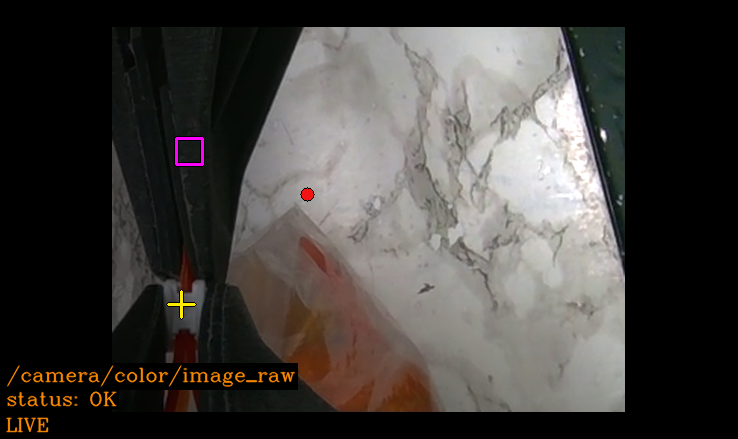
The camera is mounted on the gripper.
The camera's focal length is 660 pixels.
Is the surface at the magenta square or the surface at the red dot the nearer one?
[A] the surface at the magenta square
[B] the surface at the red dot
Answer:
A
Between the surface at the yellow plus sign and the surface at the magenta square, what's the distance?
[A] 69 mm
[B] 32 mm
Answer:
B
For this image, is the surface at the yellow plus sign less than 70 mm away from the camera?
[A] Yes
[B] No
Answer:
B
